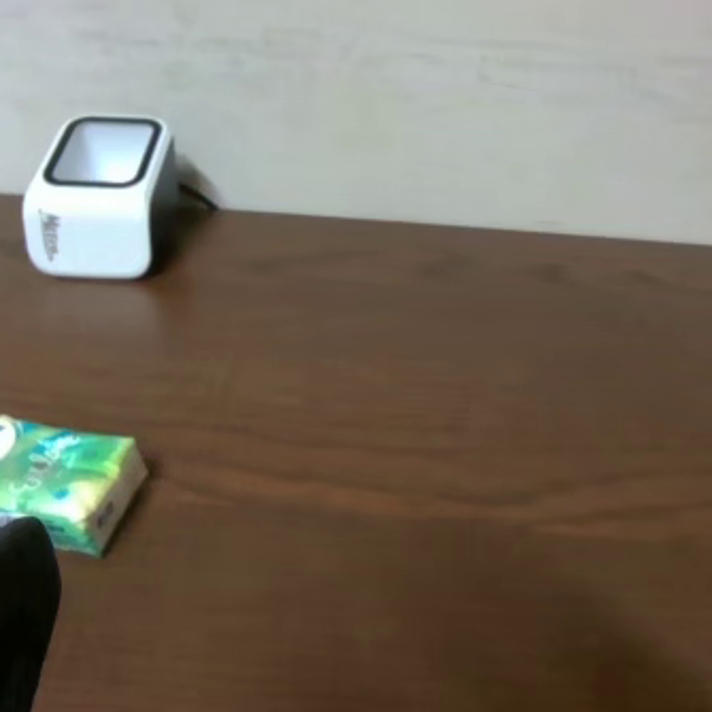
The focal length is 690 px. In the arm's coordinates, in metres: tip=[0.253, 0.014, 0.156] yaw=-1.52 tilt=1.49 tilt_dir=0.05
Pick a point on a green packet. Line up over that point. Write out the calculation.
Green packet: at (54, 475)
Going straight down, the gripper lands: below the image
Error right in the image ≈ -0.139 m
Error up in the image ≈ 0.152 m
Image right, in the arm's axes = (cos(yaw), sin(yaw)) = (cos(-1.52), sin(-1.52)) = (0.051, -0.999)
Image up, in the arm's axes = (-sin(yaw), cos(yaw)) = (0.999, 0.051)
Move = error right × image right + error up × image up = -0.139 × (0.051, -0.999) + 0.152 × (0.999, 0.051) = (0.145, 0.147) m
Goal = tip + move = (0.253, 0.014) + (0.145, 0.147) = (0.398, 0.161) m
Length of the move = √(0.145² + 0.147²) = 0.206 m
Already lined up (within 0.02 m)? 0.206 ≥ 0.02, so no
